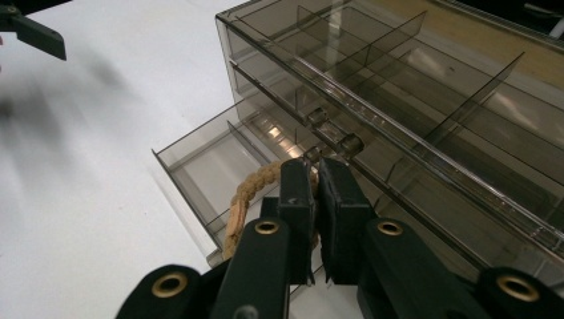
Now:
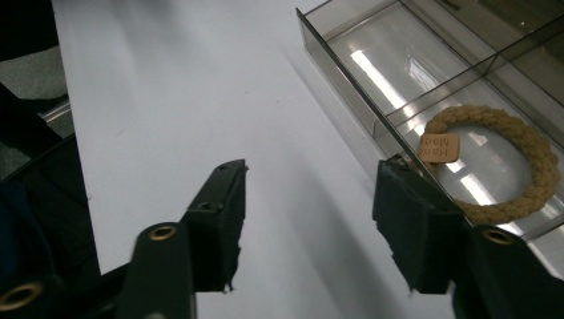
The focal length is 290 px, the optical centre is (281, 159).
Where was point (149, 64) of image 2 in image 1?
[36, 187]
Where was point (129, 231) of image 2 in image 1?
out of view
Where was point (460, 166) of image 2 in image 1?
hidden
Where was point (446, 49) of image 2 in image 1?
[261, 167]
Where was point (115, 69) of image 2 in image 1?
[0, 193]
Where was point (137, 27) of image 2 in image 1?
[27, 153]
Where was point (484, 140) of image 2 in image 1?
hidden
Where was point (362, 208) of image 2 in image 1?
hidden
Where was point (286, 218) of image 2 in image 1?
hidden
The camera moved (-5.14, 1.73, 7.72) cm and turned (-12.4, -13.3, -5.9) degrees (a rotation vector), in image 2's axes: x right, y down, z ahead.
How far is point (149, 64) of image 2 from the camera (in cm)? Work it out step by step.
Match in image 1: (36, 187)
Lens distortion: small
Corrected for the turn = (36, 187) rotated by (12.4, 13.3, 5.9) degrees = (134, 105)
Parallax in y = 105 - 64 = 41 px
Pixels from centre = 105 - 159 = -54 px
Depth = (focal length * move down - pixels from centre * move ahead) / parallax = (290 * 1.73 - (-54) * 7.72) / 41 = (501.7 - (-416.88)) / 41 = 918.58 / 41 = 22.4 cm
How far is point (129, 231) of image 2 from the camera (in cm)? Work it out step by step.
Match in image 1: out of view, so can't triangulate
Estimated depth ≈ 16.4 cm
